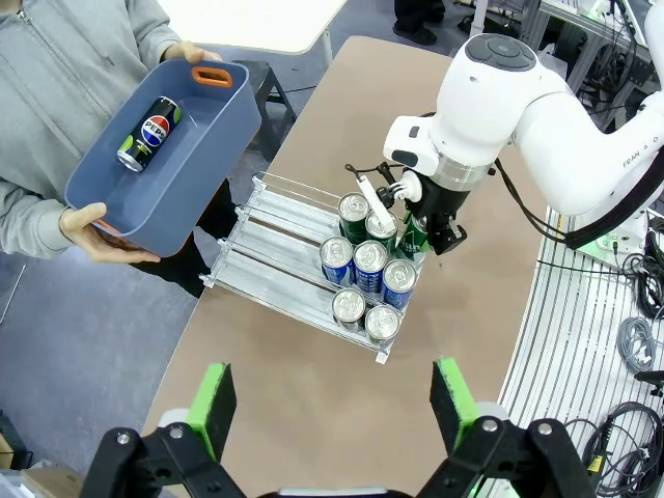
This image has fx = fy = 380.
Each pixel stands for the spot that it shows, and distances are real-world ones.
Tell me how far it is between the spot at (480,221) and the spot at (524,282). 0.151 m.
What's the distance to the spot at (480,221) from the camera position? 0.710 m.
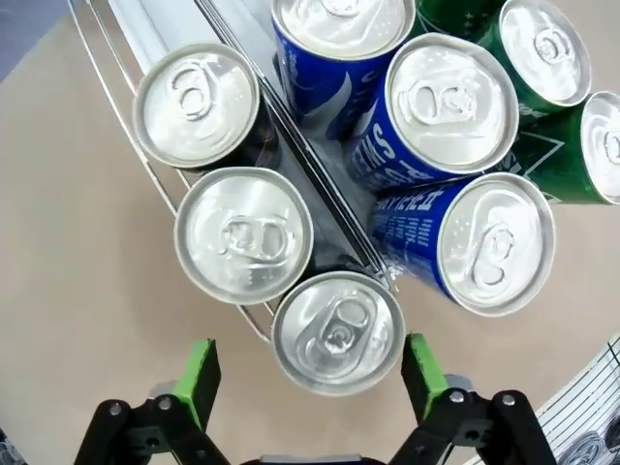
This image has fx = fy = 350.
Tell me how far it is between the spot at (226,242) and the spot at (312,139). 0.131 m.
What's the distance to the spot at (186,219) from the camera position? 0.128 m.
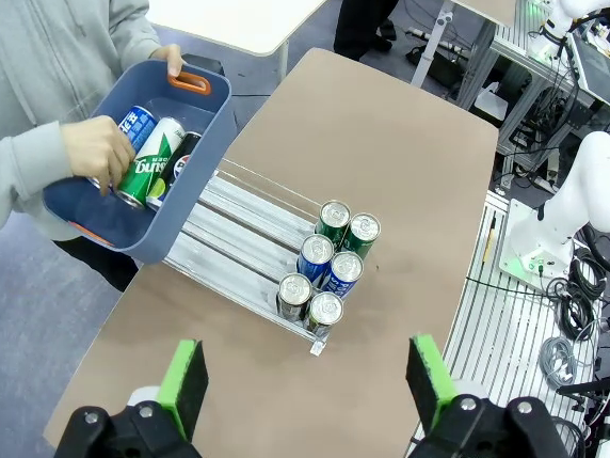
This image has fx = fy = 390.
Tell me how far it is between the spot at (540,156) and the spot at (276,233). 1.926 m.
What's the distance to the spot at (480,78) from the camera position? 1.701 m.
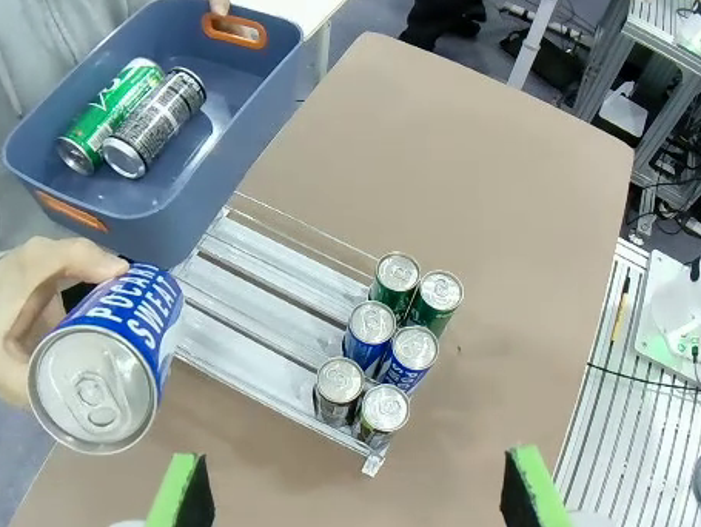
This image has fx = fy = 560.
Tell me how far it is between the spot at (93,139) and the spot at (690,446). 1.036 m.
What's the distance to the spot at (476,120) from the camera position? 0.972 m.
